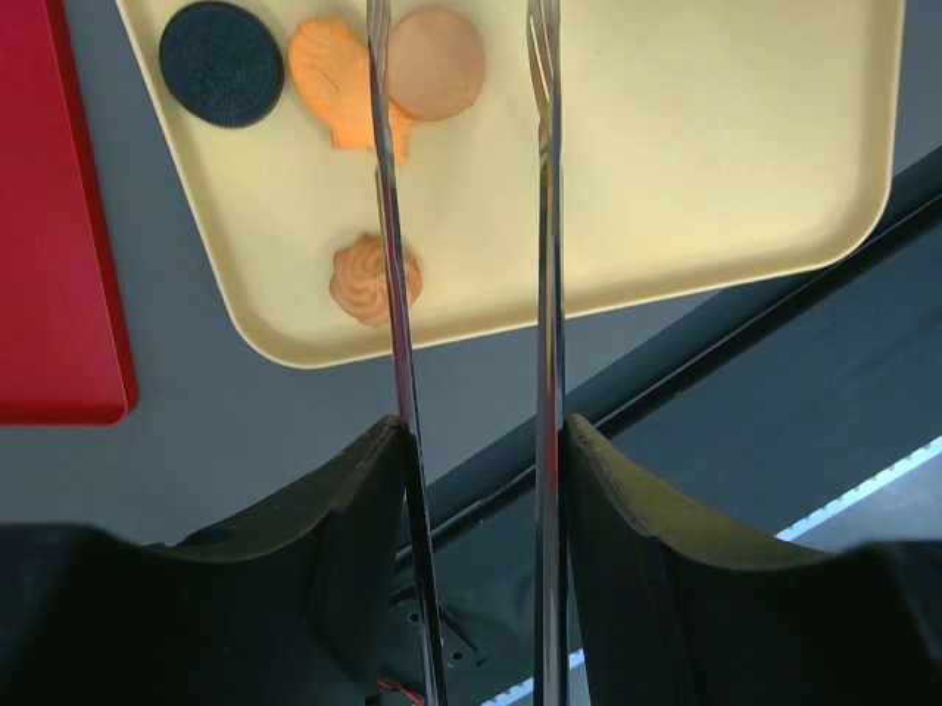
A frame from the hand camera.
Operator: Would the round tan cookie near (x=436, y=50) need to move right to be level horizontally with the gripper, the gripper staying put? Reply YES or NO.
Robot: YES
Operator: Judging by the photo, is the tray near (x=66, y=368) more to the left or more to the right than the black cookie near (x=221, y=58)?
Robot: left
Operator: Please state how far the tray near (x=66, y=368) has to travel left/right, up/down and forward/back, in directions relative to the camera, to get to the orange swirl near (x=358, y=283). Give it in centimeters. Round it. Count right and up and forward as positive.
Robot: [15, 4, -2]
